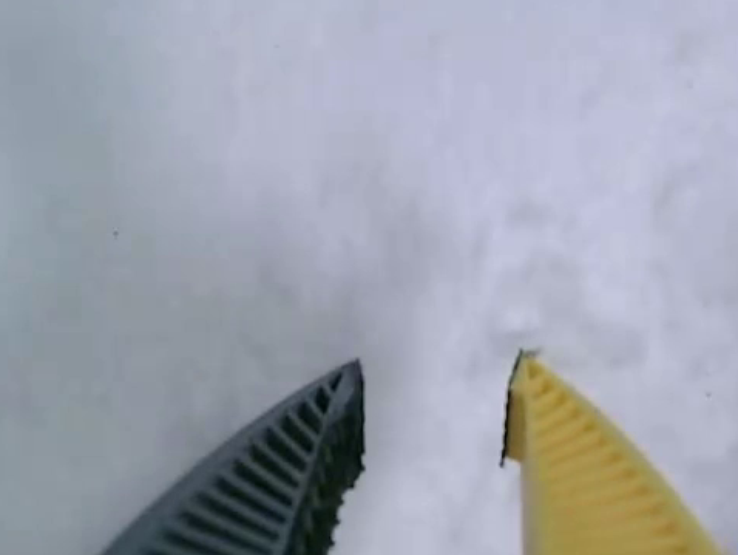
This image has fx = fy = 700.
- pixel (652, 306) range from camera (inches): 6.4
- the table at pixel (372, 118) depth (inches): 6.6
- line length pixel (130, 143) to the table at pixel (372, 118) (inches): 2.4
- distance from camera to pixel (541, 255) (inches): 6.4
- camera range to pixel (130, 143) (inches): 6.9
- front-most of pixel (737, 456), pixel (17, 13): pixel (737, 456)
